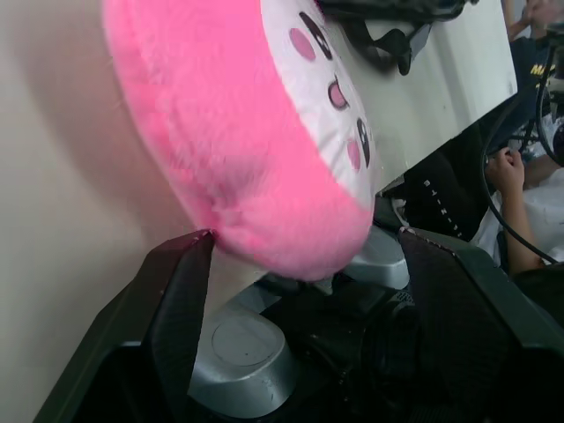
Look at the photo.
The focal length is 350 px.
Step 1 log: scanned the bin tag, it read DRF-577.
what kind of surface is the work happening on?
It's a plain, light-colored tabletop.

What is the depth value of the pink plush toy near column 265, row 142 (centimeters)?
Depth: 8.3cm.

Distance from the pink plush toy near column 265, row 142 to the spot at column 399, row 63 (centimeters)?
Roughly 20.4cm.

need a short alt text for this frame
Gripper reaching for a smiling plush

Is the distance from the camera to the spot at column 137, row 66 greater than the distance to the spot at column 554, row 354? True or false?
true

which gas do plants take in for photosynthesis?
Carbon dioxide

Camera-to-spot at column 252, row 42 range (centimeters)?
About 8.1cm from the camera.

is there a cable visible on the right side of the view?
Yes, a dark cable runs down the right side.

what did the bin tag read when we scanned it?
DRF-577

